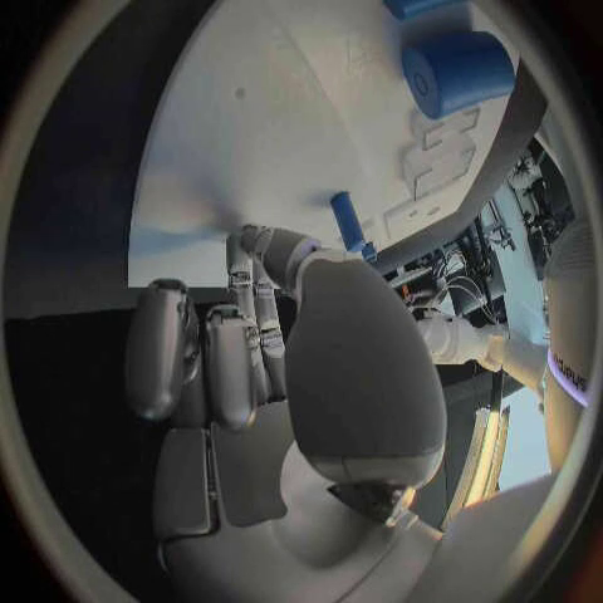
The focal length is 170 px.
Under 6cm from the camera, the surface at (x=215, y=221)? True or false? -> False.
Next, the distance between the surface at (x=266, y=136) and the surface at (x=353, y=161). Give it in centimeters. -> Around 6.8cm.
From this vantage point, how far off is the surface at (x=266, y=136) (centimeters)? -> Looks like 7.1cm.
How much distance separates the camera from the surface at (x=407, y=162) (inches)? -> 4.3in from the camera.
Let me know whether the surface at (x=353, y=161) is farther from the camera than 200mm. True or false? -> False.
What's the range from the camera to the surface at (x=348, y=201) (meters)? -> It's roughly 0.120m from the lens.
